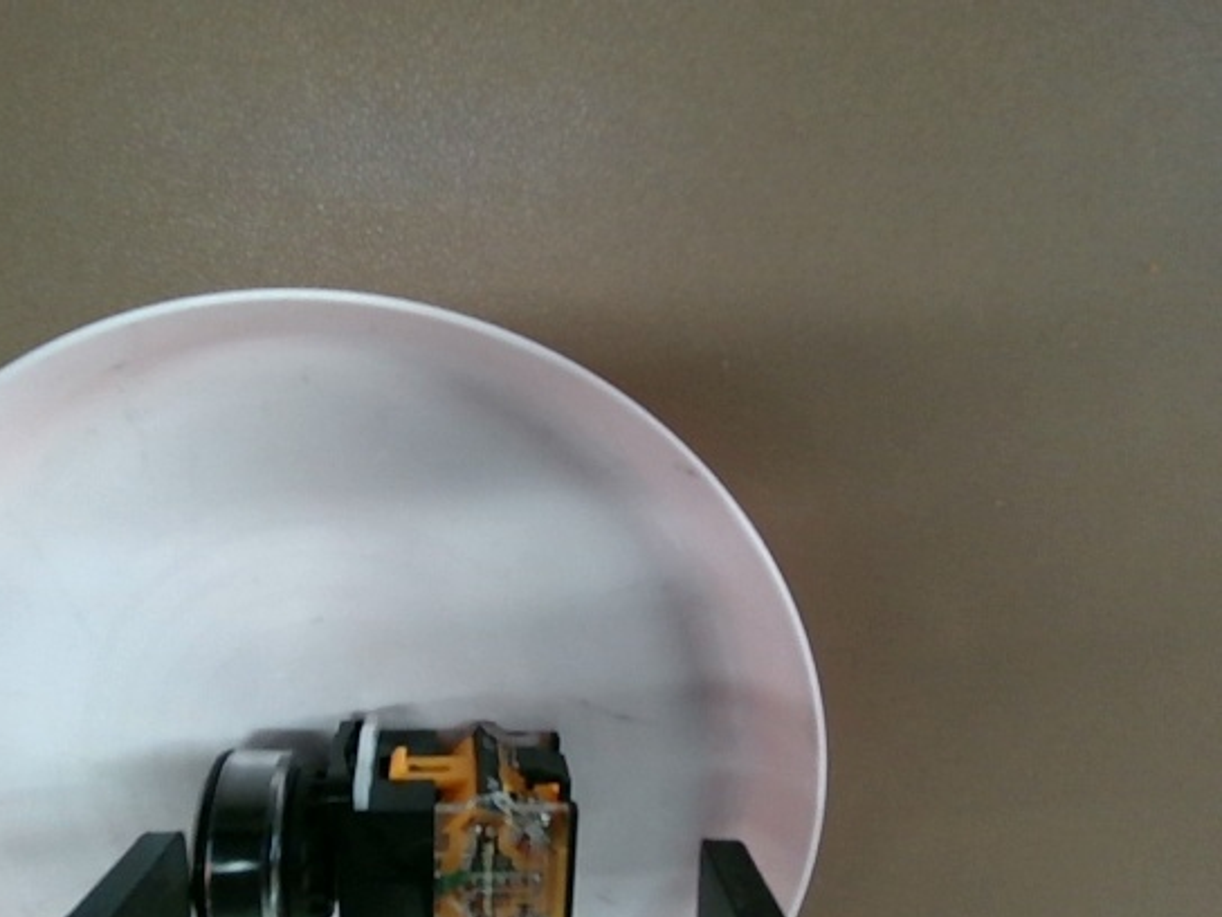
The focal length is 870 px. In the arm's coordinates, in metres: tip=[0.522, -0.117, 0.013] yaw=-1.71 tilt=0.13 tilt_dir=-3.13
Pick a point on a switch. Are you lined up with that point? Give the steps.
Switch: at (387, 846)
Where the gripper would land: (451, 859)
Error right in the image: about -0.010 m
Error up in the image: about 0.012 m
Image right, in the arm's axes = (cos(yaw), sin(yaw)) = (cos(-1.71), sin(-1.71)) = (-0.139, -0.990)
Image up, in the arm's axes = (-sin(yaw), cos(yaw)) = (0.990, -0.139)
Move = error right * image right + error up * image up = -0.010 * (-0.139, -0.990) + 0.012 * (0.990, -0.139) = (0.013, 0.008) m
Target = tip + move = (0.522, -0.117) + (0.013, 0.008) = (0.535, -0.109) m
Distance to move = sqrt(0.013^2 + 0.008^2) = 0.015 m
Lined up (within 0.02 m)? 0.015 < 0.02, so yes
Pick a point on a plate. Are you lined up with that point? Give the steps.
Plate: at (234, 515)
Where the gripper would land: (451, 859)
Error right in the image: about -0.039 m
Error up in the image: about 0.064 m
Image right, in the arm's axes = (cos(yaw), sin(yaw)) = (cos(-1.71), sin(-1.71)) = (-0.139, -0.990)
Image up, in the arm's axes = (-sin(yaw), cos(yaw)) = (0.990, -0.139)
Move = error right * image right + error up * image up = -0.039 * (-0.139, -0.990) + 0.064 * (0.990, -0.139) = (0.069, 0.030) m
Target = tip + move = (0.522, -0.117) + (0.069, 0.030) = (0.591, -0.087) m
Distance to move = sqrt(0.069^2 + 0.030^2) = 0.075 m
Lined up (within 0.02 m)? 0.075 >= 0.02, so no
